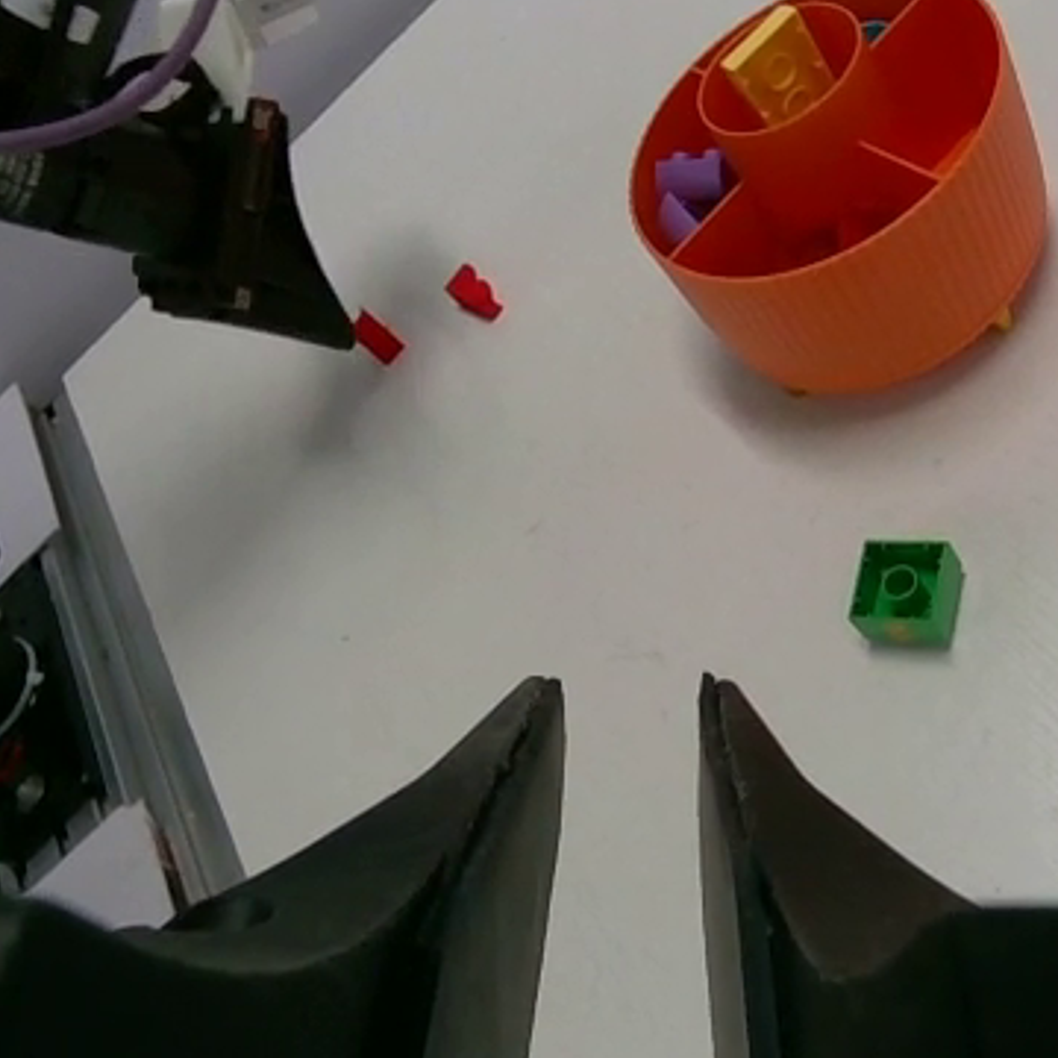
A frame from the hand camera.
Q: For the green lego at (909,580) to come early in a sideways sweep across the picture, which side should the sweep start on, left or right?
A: right
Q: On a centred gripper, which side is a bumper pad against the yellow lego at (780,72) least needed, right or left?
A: left
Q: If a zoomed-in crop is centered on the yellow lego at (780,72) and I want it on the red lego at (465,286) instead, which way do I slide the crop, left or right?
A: left
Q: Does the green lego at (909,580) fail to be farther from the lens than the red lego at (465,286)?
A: yes
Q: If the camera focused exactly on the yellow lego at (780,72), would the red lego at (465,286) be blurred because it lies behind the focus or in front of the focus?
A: behind the focus
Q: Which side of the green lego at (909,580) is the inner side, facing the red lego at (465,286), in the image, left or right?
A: left
